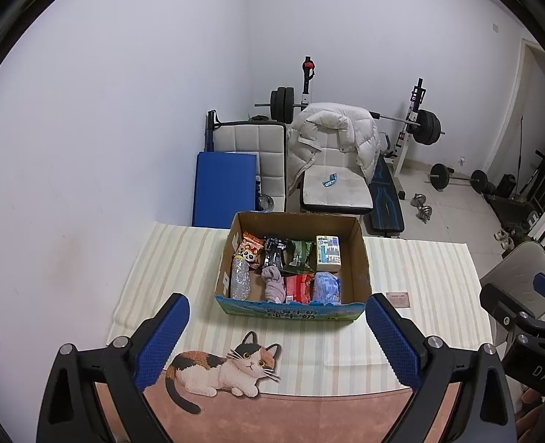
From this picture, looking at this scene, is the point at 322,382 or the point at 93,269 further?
the point at 93,269

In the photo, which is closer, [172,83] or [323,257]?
[323,257]

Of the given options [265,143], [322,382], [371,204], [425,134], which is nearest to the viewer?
[322,382]

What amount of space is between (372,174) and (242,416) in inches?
60.09

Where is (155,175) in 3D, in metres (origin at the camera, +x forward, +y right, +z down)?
(0.714, -0.420, -0.166)

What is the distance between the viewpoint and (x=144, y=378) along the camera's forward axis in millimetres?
61

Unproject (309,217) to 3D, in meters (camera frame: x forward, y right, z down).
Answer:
(0.599, 0.101, -0.011)

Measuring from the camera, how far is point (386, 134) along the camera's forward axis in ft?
6.496

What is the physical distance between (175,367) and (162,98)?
2.793 ft

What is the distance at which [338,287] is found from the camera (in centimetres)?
53.4

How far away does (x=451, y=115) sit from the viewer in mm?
1632

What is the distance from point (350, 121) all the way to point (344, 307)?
1.195 m

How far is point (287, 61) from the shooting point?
5.396 feet

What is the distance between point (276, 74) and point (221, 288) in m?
1.984

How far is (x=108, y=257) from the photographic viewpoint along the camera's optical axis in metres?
0.502

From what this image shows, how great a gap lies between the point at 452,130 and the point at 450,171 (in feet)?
1.806

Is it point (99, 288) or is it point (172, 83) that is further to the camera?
point (172, 83)

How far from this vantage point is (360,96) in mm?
1790

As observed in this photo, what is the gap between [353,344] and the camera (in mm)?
459

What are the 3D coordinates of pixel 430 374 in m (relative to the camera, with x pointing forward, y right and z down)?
(0.048, 0.055, 0.052)

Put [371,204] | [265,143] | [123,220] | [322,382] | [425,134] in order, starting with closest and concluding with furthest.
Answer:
[322,382]
[123,220]
[265,143]
[371,204]
[425,134]

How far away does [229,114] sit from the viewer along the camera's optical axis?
1.348 meters

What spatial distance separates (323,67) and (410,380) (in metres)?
2.203
